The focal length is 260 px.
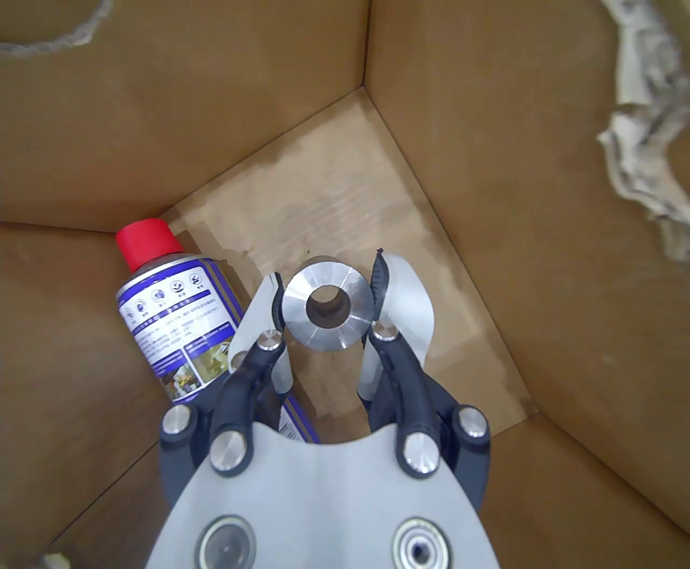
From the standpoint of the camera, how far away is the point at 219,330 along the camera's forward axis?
0.15m

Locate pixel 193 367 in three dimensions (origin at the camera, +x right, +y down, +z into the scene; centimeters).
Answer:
(-7.9, 5.2, 14.1)

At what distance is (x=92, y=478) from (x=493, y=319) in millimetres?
251

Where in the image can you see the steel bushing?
(327,313)

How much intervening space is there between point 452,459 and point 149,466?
155 mm

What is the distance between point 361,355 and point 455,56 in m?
0.18

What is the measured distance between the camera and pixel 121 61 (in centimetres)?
8.7

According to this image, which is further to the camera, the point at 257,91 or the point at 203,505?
the point at 257,91

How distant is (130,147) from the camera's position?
0.13 metres

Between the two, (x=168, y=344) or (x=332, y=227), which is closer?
(x=168, y=344)

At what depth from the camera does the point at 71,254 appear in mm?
149

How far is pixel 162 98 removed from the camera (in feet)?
0.36

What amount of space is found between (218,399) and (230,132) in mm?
155

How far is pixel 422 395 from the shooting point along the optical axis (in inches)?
2.76

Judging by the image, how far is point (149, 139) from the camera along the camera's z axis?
0.13 meters

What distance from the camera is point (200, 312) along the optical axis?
14.7cm

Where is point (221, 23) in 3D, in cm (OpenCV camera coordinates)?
(-4.5, -9.8, 9.4)

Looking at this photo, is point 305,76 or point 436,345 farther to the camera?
point 436,345
